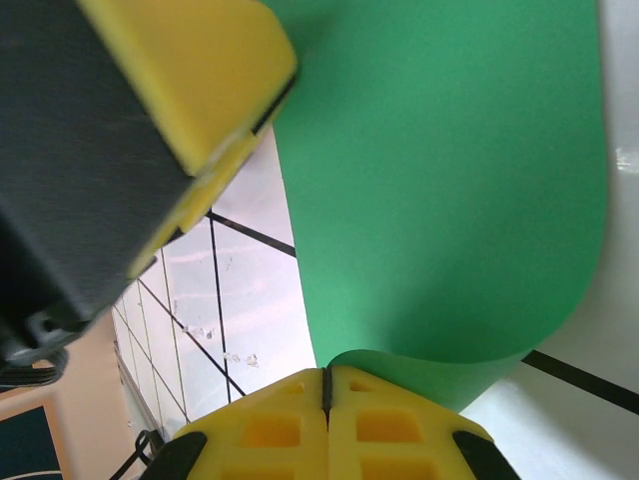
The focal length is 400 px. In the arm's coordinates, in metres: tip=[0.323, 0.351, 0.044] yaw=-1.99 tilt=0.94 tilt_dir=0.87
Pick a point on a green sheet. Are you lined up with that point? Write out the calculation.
Green sheet: at (440, 129)
Where the gripper would land if lowered straight down: (411, 350)
Gap right in the picture ≈ 0.008 m
Gap up in the picture ≈ 0.059 m
Picture right, in the arm's axes = (cos(yaw), sin(yaw)) = (cos(-1.99), sin(-1.99)) = (-0.407, -0.913)
Picture up, in the arm's axes = (-sin(yaw), cos(yaw)) = (0.913, -0.407)
Move = gap right * picture right + gap up * picture up = 0.008 * (-0.407, -0.913) + 0.059 * (0.913, -0.407) = (0.051, -0.031) m
Target = tip + move = (0.323, 0.351) + (0.051, -0.031) = (0.374, 0.320) m
Length of the move = sqrt(0.051^2 + (-0.031)^2) = 0.060 m
Lined up (within 0.02 m)? 0.060 >= 0.02, so no
